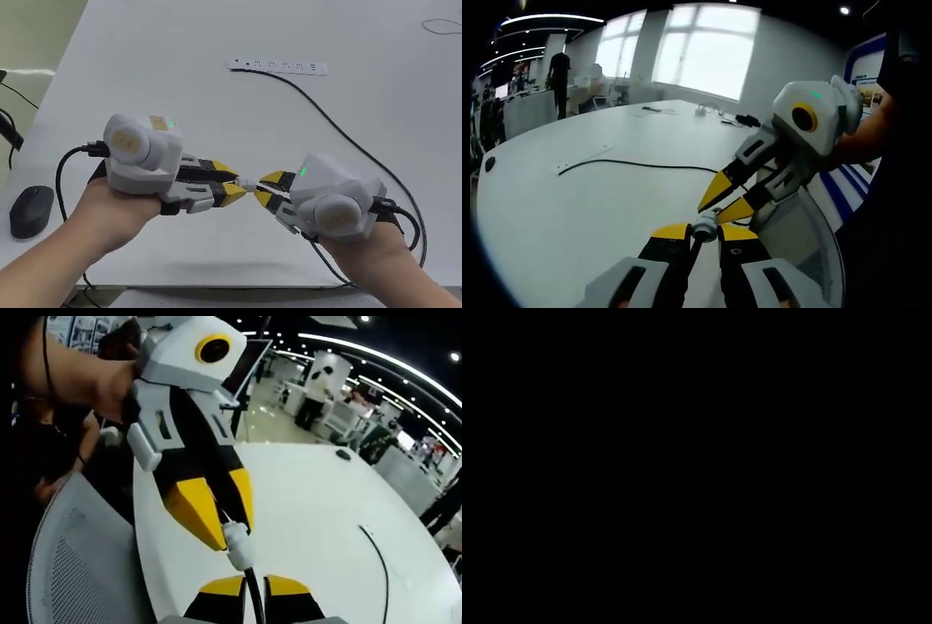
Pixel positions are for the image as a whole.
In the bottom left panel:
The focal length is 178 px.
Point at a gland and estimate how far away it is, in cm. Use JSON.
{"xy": [236, 543], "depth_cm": 10.4}
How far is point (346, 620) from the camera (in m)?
0.243
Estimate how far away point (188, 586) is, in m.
0.244
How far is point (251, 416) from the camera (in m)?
3.223
